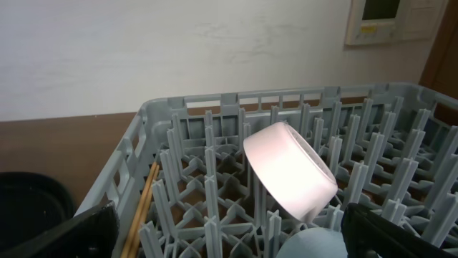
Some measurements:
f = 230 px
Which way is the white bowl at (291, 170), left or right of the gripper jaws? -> right
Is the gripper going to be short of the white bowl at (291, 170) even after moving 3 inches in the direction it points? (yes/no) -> yes
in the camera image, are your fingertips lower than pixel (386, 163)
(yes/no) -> yes
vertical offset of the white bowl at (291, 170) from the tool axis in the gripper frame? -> 2.3 inches down
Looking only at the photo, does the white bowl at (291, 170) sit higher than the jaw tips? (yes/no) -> yes
